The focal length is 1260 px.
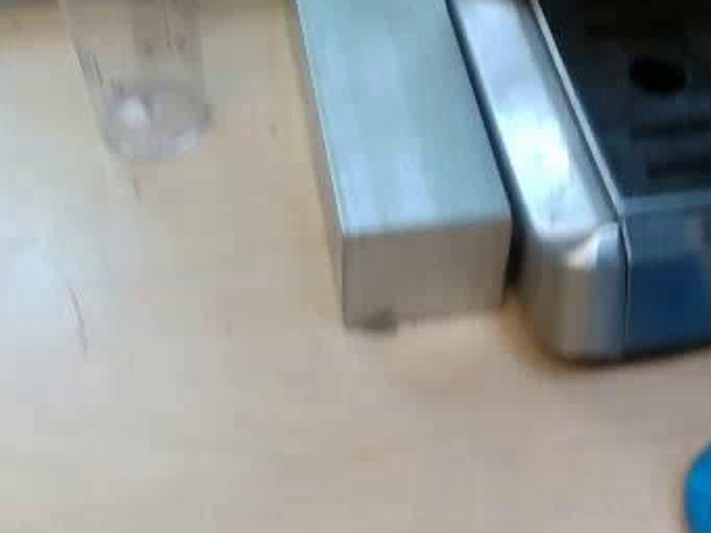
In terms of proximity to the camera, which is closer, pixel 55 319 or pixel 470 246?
pixel 470 246

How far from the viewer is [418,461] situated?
373 mm

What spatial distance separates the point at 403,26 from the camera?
420 mm

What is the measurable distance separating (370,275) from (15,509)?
12.4 cm

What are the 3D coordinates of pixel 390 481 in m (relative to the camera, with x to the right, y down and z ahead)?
(0.010, 0.063, 0.369)

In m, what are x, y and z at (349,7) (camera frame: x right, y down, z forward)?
(-0.002, -0.088, 0.426)

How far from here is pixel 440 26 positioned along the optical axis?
42.0cm

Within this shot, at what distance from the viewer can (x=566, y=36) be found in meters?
0.41

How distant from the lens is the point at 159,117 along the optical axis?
1.429 ft

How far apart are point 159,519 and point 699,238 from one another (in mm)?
172

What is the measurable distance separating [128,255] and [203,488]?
0.09m

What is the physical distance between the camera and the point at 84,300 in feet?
1.34

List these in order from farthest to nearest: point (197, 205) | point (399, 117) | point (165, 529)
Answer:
point (197, 205) > point (399, 117) > point (165, 529)

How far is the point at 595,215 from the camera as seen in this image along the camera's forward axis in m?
0.36

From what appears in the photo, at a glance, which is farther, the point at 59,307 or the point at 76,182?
the point at 76,182

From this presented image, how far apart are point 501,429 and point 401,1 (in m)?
0.15

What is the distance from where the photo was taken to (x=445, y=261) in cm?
38.0
